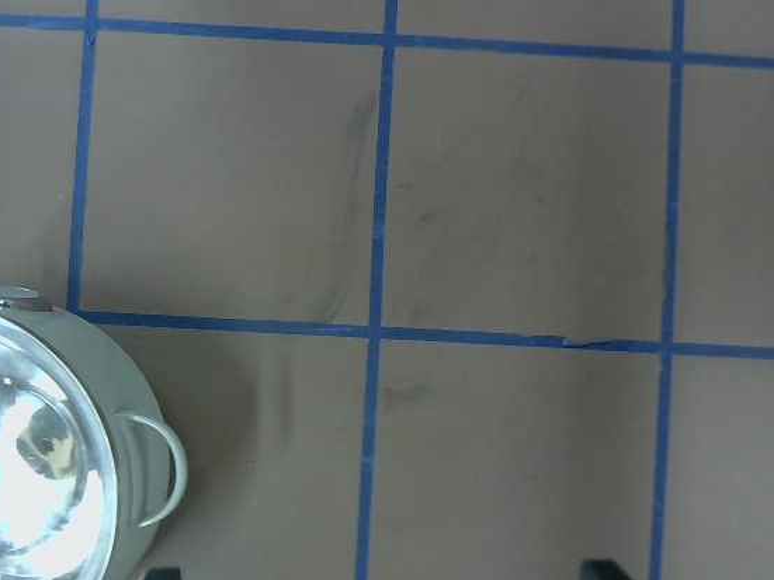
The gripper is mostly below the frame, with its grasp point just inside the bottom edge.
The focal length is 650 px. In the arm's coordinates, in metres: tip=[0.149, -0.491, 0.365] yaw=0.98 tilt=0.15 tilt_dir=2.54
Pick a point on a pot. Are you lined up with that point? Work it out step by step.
Pot: pixel (30, 452)
Where the gripper would land: (344, 432)
Gap right in the picture ≈ -0.225 m
Gap up in the picture ≈ -0.005 m
Picture right, in the arm's axes = (cos(yaw), sin(yaw)) = (cos(0.98), sin(0.98)) = (0.557, 0.830)
Picture up, in the arm's axes = (-sin(yaw), cos(yaw)) = (-0.830, 0.557)
Move = gap right · picture right + gap up · picture up = -0.225 · (0.557, 0.830) + (-0.005) · (-0.830, 0.557) = (-0.121, -0.190) m
New position = tip + move = (0.149, -0.491) + (-0.121, -0.190) = (0.028, -0.681) m
Distance to move = √((-0.121)² + (-0.190)²) = 0.225 m
Lined up (within 0.02 m)? 0.225 ≥ 0.02, so no
